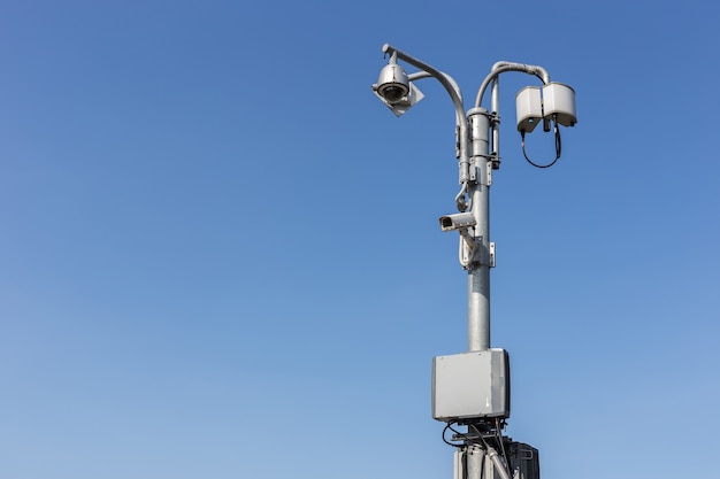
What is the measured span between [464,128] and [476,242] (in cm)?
139

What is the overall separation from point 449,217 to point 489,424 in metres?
2.06

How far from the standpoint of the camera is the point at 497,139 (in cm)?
1025

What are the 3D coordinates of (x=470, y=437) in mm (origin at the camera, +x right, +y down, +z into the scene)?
(1076, 1918, 9016)

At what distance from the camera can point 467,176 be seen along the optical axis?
994cm

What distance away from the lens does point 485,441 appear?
895 centimetres

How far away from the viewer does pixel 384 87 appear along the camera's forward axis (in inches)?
396

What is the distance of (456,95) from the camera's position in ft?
33.8

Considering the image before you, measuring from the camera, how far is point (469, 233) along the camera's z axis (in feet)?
31.1

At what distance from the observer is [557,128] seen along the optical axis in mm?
10125

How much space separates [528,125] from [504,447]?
3.53m

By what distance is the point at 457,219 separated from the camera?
9.17 meters

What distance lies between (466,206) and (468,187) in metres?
0.22

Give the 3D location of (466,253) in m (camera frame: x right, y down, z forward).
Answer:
(1.11, 0.14, 9.66)

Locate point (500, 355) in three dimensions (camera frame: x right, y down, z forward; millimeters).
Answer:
(1372, 1131, 9055)

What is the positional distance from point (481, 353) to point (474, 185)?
74.2 inches

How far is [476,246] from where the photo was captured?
955cm

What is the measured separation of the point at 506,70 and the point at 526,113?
66cm
